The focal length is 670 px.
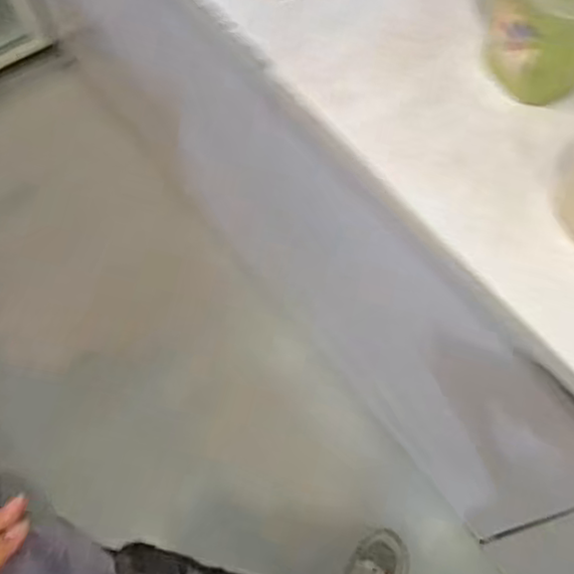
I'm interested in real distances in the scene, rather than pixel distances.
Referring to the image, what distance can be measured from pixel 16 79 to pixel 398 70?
1.44 m

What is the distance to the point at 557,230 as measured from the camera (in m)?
0.63

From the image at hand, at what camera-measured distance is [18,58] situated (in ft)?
5.98

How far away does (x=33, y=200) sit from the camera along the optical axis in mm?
1763

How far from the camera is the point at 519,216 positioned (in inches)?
25.51

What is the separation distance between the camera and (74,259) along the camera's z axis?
5.546 feet

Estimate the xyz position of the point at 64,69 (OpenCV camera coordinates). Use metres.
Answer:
(-0.610, -0.609, 1.841)

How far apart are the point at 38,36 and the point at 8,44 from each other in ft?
0.26

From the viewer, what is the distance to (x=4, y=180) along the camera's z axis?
5.804 feet

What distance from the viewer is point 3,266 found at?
172.5cm

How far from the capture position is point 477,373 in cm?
83.9

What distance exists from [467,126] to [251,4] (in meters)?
0.30

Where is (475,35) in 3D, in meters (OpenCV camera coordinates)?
(0.218, -0.291, 0.727)

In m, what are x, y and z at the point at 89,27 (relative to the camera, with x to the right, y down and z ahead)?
(-0.533, -0.713, 1.792)

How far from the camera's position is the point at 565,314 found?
1.987ft
